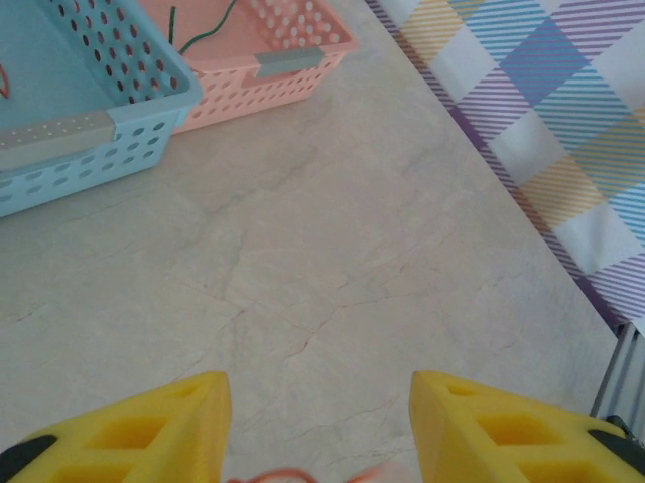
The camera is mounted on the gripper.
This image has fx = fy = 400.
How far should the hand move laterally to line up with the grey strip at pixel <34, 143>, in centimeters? Left 12.5 cm
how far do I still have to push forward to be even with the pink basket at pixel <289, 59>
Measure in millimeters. 273 mm
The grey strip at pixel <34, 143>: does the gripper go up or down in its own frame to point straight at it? Up
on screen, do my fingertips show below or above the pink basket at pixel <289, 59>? Below
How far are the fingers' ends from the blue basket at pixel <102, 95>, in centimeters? 30.1 cm
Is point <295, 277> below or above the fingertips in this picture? Above
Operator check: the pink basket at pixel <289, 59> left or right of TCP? Left
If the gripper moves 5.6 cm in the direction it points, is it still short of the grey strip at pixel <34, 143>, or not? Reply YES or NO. YES
